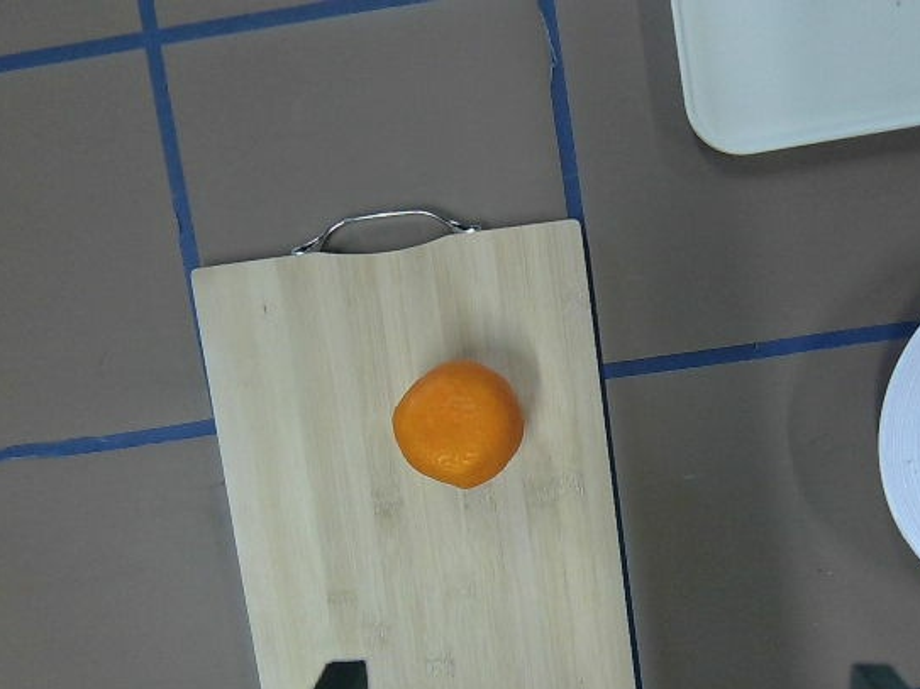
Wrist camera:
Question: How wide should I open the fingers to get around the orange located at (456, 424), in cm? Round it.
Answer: 7 centimetres

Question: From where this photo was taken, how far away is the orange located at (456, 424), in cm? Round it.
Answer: 43 centimetres

